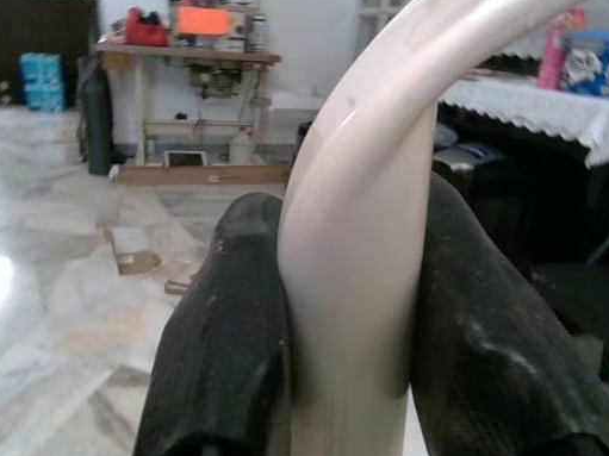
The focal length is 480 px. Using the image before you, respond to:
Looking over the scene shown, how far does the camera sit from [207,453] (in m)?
0.079

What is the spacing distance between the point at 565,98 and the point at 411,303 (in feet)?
4.943

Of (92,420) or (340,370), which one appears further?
(92,420)

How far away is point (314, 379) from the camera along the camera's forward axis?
7.5 cm

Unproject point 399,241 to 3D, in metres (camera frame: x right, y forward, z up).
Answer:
(0.012, 0.062, -0.002)

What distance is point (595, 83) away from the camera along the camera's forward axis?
1348 millimetres

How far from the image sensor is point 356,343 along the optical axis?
0.070 m

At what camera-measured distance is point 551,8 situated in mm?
82

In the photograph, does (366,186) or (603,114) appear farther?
(603,114)

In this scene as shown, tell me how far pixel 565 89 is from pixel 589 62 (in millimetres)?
96

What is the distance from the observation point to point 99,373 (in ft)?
3.961

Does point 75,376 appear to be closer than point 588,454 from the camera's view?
No

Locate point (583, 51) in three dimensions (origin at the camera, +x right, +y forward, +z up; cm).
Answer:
(77.0, 136.0, 49.0)

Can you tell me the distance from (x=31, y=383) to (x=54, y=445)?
21.7 cm

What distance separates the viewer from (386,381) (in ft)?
0.244

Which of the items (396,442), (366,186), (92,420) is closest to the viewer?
(366,186)

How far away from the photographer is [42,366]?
120.6 centimetres

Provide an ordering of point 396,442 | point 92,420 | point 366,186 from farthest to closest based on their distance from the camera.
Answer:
point 92,420 > point 396,442 > point 366,186

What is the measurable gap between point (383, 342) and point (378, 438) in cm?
2.3

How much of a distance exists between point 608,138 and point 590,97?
0.508 ft

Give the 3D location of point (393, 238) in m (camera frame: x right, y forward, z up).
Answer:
(0.011, 0.062, -0.001)

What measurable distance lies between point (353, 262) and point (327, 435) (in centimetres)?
3.2

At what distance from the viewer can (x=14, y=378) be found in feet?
3.796
